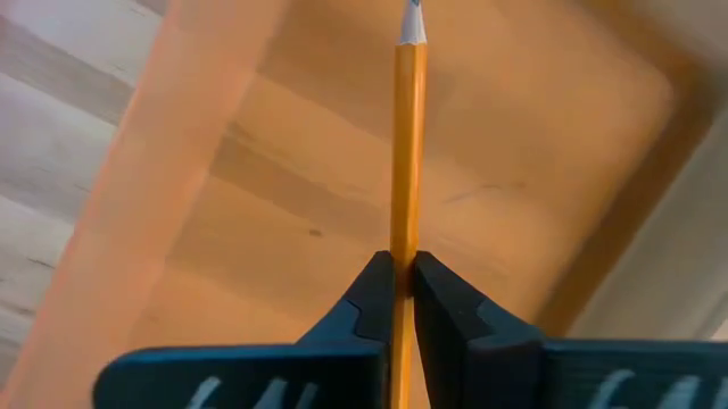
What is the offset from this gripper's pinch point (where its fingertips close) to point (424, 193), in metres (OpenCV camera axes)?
(0.013, -0.024, 0.054)

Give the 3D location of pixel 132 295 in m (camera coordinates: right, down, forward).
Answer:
(-0.102, 0.038, 0.155)

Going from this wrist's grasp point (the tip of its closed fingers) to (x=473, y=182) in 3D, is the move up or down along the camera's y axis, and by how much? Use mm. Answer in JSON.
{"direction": "up", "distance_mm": 29}

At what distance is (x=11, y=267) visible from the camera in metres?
0.144

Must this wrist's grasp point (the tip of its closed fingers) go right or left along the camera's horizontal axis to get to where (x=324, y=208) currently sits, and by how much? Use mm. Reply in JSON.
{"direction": "left", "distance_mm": 31}

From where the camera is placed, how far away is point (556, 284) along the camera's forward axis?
7.31 inches

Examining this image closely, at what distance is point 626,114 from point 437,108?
0.090 meters

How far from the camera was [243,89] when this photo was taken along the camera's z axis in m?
0.142

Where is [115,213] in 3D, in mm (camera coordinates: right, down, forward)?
(-103, 3, 146)

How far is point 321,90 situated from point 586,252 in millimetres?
149

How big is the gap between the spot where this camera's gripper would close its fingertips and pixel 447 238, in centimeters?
6.6

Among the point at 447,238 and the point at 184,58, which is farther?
the point at 447,238

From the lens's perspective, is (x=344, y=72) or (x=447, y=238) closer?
(x=344, y=72)

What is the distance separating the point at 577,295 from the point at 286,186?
0.508ft

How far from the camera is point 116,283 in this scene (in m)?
0.153

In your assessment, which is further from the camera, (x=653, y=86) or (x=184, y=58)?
(x=653, y=86)

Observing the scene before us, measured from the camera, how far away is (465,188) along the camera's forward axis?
0.542ft

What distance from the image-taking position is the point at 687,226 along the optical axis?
0.163m

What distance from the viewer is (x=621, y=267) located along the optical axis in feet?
0.585

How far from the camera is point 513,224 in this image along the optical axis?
0.173m

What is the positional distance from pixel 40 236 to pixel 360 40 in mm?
147

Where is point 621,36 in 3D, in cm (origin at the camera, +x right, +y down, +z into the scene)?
(10.6, -7.3, 15.6)

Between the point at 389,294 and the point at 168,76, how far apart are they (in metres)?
0.120

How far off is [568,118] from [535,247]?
0.061 metres

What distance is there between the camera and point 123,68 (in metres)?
0.134
